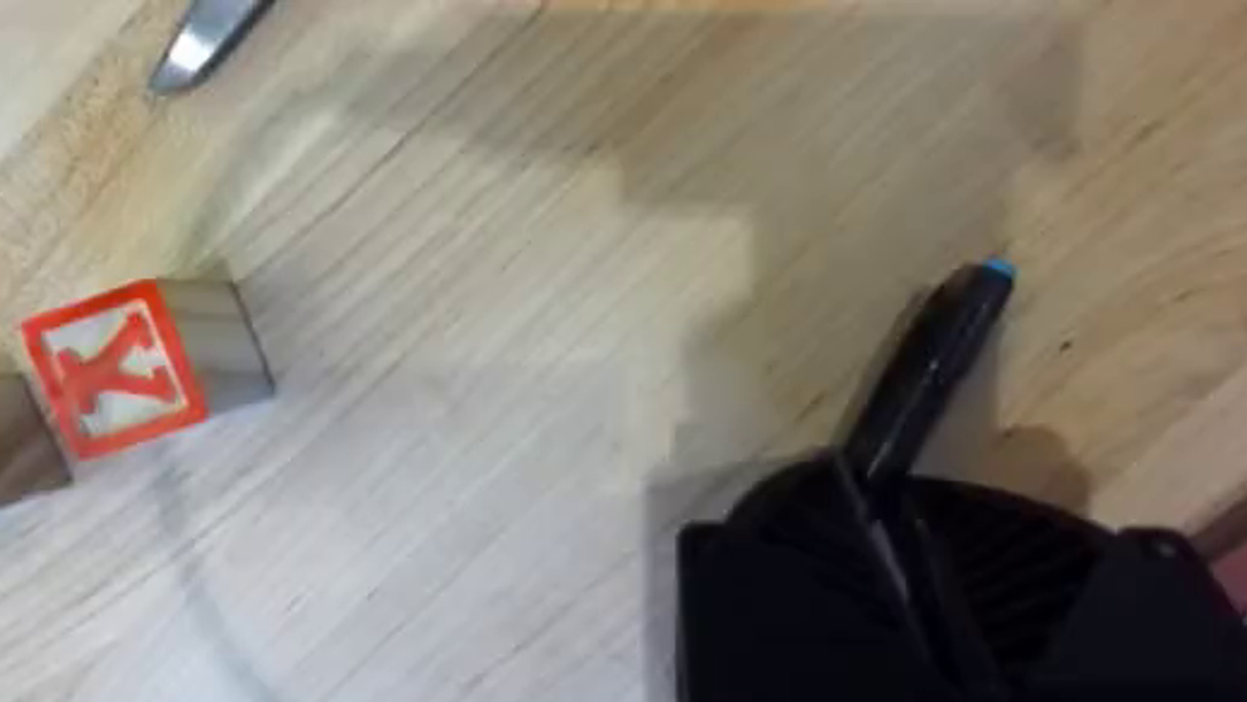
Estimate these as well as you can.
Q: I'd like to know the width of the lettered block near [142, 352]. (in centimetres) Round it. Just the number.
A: 3
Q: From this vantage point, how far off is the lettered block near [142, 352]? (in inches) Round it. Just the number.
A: 7
